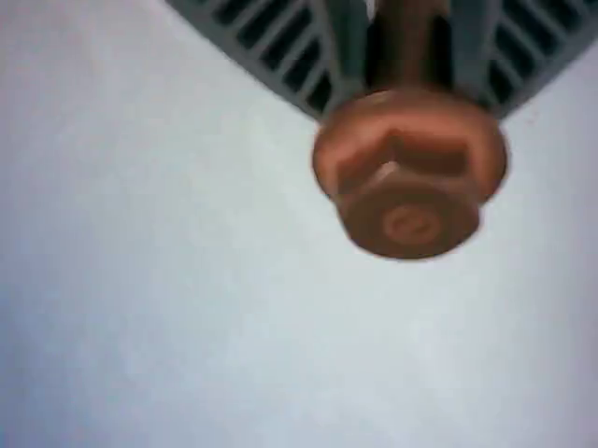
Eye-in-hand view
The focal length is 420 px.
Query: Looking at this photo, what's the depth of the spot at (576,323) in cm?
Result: 23.5
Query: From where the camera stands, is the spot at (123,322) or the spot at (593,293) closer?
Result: spot at (593,293)
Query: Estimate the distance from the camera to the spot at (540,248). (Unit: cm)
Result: 22.5
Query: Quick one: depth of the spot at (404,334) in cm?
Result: 24.8
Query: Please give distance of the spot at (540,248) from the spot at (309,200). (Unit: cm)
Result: 12.4
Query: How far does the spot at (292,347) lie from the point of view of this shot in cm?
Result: 25.7
